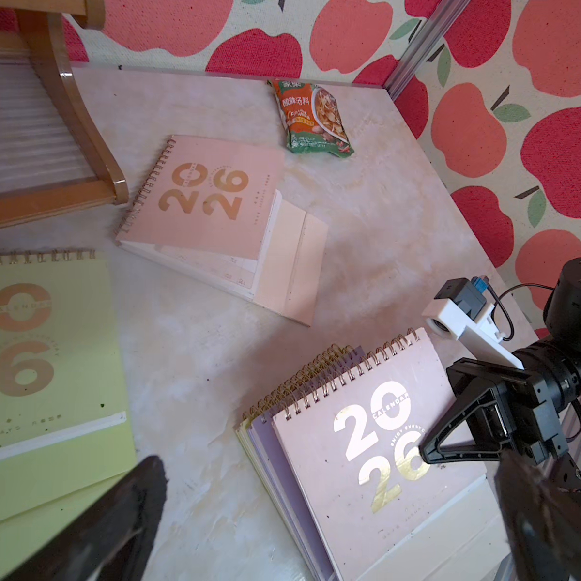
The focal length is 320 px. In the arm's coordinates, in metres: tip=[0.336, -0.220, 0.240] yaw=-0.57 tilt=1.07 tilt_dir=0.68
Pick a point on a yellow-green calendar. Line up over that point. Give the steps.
Yellow-green calendar: pixel (0, 426)
Going straight down, the gripper lands at: (189, 476)
Offset right in the picture ≈ -0.128 m
Offset up in the picture ≈ 0.027 m
Picture right, in the arm's axes = (cos(yaw), sin(yaw)) = (cos(-0.57), sin(-0.57)) = (0.842, -0.540)
Picture up, in the arm's axes = (-sin(yaw), cos(yaw)) = (0.540, 0.842)
Move = offset right * picture right + offset up * picture up = -0.128 * (0.842, -0.540) + 0.027 * (0.540, 0.842) = (-0.093, 0.092) m
Target = tip + move = (0.336, -0.220) + (-0.093, 0.092) = (0.243, -0.128) m
Distance to move = sqrt((-0.093)^2 + 0.092^2) = 0.131 m
Lined up before moving (within 0.02 m)? 0.131 >= 0.02, so no
